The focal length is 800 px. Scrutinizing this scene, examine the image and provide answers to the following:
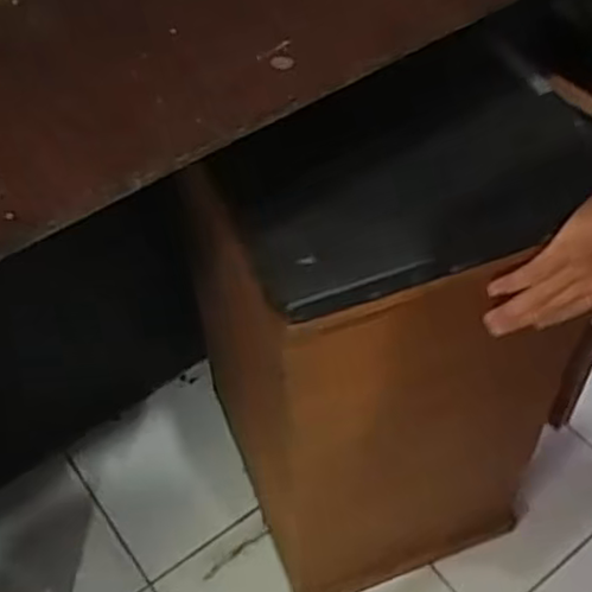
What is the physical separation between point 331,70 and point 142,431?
2.760ft

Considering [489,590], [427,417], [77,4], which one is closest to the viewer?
[77,4]

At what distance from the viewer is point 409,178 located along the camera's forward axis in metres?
0.616

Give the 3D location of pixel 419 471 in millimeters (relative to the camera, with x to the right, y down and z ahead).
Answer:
(125, 179, 823)

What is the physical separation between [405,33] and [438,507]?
24.37 inches

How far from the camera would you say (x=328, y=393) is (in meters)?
0.680

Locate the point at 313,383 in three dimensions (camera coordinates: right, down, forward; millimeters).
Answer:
(15, 74, 675)

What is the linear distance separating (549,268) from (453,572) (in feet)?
1.833

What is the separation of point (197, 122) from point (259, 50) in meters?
0.064

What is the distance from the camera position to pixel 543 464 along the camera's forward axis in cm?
108.8

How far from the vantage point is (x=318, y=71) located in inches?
15.56

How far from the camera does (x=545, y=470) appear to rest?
108.5 cm

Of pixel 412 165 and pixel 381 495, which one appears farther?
pixel 381 495

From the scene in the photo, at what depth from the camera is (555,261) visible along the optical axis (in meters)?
0.587

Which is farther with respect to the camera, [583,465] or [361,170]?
[583,465]

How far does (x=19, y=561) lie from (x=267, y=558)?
1.074 ft

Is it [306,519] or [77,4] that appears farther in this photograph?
[306,519]

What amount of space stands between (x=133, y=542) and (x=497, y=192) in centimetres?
70.5

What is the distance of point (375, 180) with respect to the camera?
0.611 metres

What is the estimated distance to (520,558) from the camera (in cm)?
102.8

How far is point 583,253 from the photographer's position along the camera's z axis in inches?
22.87

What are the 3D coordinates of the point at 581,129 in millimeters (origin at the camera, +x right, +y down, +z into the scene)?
(224, -130, 631)

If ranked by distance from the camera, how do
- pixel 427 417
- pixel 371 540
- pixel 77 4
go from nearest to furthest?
pixel 77 4 < pixel 427 417 < pixel 371 540
